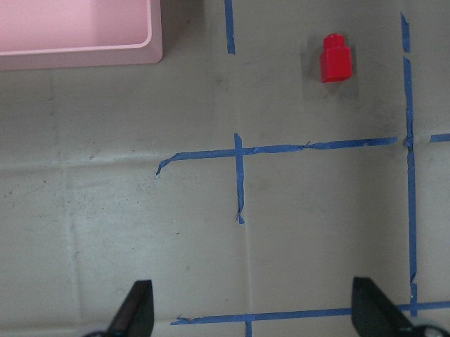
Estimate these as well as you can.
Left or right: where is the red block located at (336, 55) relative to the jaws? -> For the red block located at (336, 55), it's right.
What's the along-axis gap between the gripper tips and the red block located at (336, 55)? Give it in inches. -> Around 10.9 inches to go.
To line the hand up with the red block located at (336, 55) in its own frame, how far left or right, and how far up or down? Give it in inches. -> Go 5.0 inches right and 6.8 inches up.
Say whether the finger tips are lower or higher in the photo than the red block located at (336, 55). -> In the photo, the finger tips appear lower than the red block located at (336, 55).
